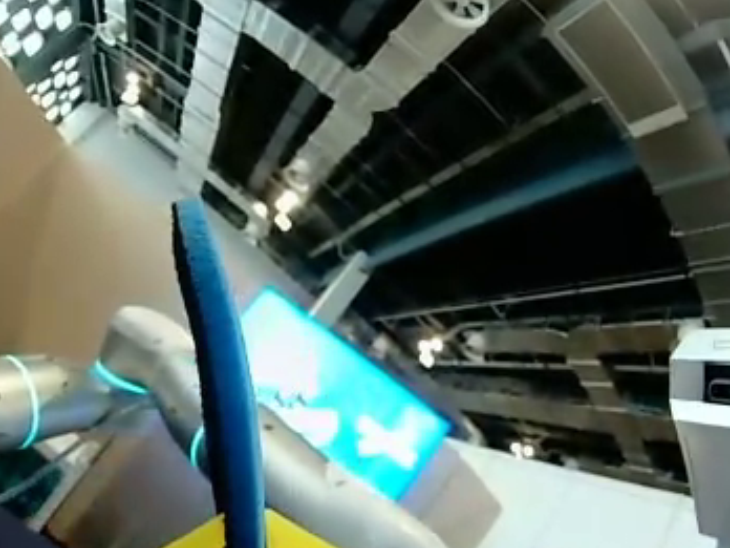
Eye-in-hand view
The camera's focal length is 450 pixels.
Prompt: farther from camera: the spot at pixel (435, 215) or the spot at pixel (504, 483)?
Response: It's the spot at pixel (435, 215).

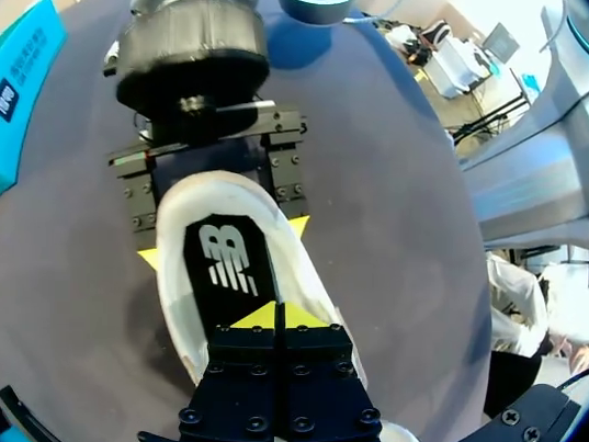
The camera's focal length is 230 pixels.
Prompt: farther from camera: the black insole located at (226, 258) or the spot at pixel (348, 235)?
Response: It's the spot at pixel (348, 235).

